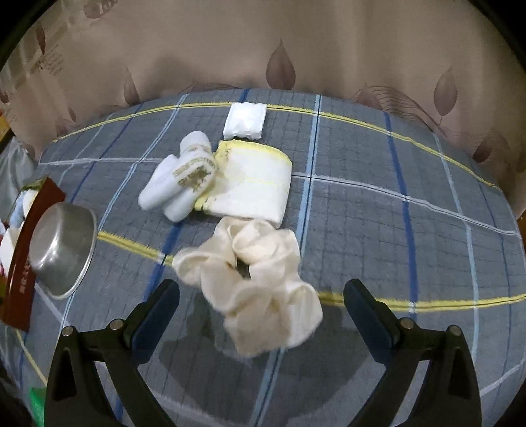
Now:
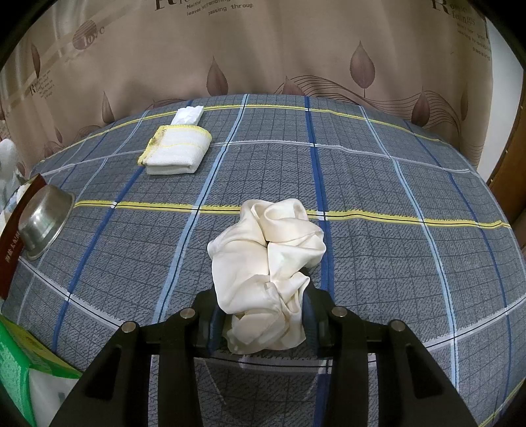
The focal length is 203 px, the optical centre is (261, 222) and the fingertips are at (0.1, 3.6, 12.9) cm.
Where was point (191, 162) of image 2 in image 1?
[277, 217]
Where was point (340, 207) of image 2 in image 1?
[426, 297]
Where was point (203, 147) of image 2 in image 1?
[286, 186]
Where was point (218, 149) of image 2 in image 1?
[300, 186]
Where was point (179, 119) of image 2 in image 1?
[238, 120]
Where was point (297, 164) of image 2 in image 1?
[393, 231]
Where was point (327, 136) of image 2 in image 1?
[412, 182]
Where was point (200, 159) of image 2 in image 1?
[284, 206]
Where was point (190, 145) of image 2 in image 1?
[272, 185]
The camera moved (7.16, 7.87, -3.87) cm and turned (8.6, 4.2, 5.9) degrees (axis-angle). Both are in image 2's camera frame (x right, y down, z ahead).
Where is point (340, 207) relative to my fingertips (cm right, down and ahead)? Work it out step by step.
Match in image 1: (426, 297)
Lens distortion: too large to triangulate
Estimated depth ≈ 16.0 cm
Right of the camera ≈ 6.6 cm
Down from the camera ≈ -1.3 cm
Offset = (right, down, depth) - fingertips = (6.6, -1.3, 16.0) - (0.1, 3.6, 12.9) = (6.5, -4.9, 3.1) cm
Would the fingertips close on that exact spot? no
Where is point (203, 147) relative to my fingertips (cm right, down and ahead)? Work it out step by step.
Match in image 1: (286, 186)
Lens distortion: too large to triangulate
Estimated depth ≈ 21.0 cm
Right of the camera ≈ -6.5 cm
Down from the camera ≈ -8.4 cm
Offset = (right, down, depth) - fingertips = (-6.5, -8.4, 21.0) - (0.1, 3.6, 12.9) = (-6.6, -12.0, 8.1) cm
Would the fingertips close on that exact spot? no
